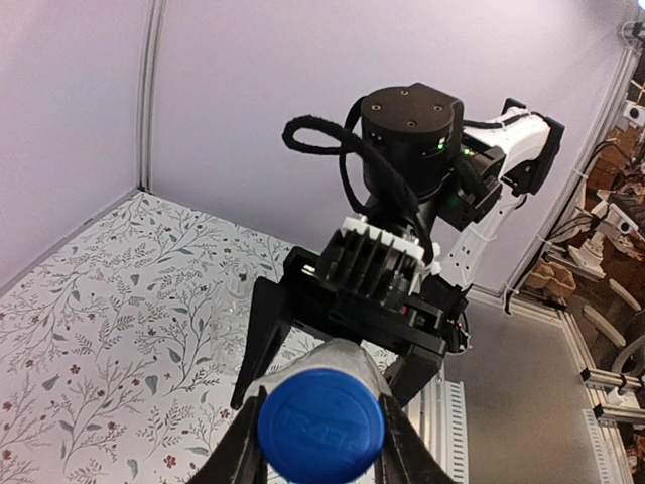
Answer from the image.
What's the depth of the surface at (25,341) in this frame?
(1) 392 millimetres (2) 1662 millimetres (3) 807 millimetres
1
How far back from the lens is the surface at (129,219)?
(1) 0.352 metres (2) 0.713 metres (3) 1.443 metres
2
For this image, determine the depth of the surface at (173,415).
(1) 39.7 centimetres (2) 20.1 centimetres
1
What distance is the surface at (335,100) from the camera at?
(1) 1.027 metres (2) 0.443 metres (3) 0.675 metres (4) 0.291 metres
3
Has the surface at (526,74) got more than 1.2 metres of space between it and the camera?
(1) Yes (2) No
2
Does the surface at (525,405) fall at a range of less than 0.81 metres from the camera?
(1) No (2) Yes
2
